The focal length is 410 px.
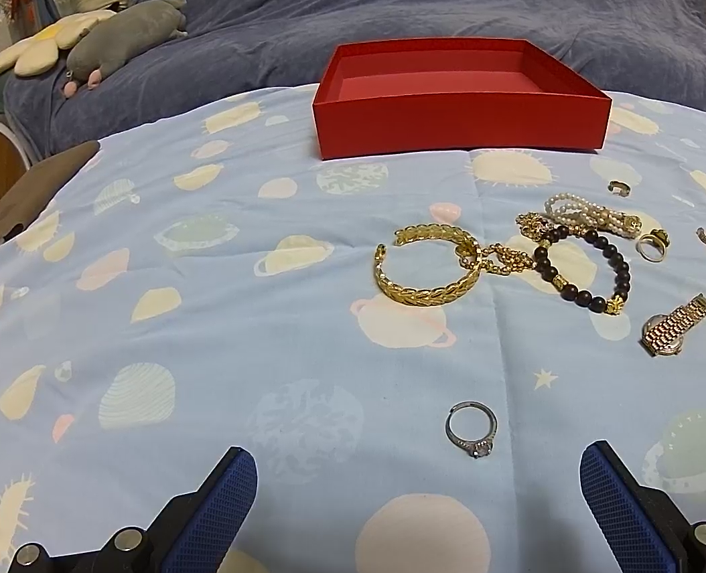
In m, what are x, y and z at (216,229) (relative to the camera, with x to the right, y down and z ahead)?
(-0.094, -0.040, 0.274)

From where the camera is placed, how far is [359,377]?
0.579 ft

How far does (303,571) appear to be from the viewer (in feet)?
0.39

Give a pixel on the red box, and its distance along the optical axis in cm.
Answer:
(460, 102), 28.6 cm

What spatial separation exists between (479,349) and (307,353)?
7.9 centimetres

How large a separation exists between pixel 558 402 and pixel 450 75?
444 millimetres

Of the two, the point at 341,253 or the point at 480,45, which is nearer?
the point at 341,253

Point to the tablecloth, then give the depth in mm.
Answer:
(286,356), 190 mm

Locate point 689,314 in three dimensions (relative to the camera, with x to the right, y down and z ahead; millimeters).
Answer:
(180, 10, 171)

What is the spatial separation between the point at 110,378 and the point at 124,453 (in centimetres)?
5.0

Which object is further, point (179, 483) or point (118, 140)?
point (118, 140)

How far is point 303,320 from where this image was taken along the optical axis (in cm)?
20.5

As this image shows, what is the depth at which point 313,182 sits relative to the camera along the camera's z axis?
301mm

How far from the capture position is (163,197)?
1.055 ft

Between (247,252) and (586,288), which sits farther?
(247,252)

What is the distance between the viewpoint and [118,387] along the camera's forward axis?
19.0cm

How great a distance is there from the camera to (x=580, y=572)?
102mm

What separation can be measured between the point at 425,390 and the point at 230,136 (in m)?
0.34

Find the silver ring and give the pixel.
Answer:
[471, 430]

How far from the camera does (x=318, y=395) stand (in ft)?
0.57
